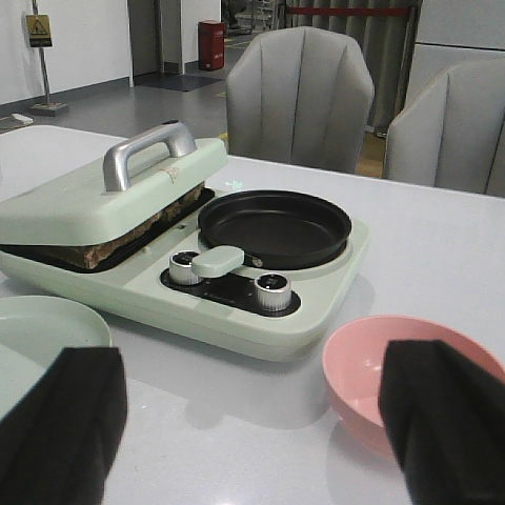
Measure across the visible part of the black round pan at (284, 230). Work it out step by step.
True size ≈ 15.6 cm
Edge pixels: (201, 229), (350, 229)
Size in pixels = 350 - 201 = 149 px
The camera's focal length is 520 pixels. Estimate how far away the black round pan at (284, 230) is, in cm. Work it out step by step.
Depth = focal length * true size / size in pixels = 520 * 15.6 / 149 = 54.4 cm
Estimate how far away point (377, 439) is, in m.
0.338
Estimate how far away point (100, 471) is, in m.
0.088
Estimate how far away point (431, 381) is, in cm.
9.3
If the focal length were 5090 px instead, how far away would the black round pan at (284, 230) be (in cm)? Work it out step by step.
Depth = focal length * true size / size in pixels = 5090 * 15.6 / 149 = 532.9 cm
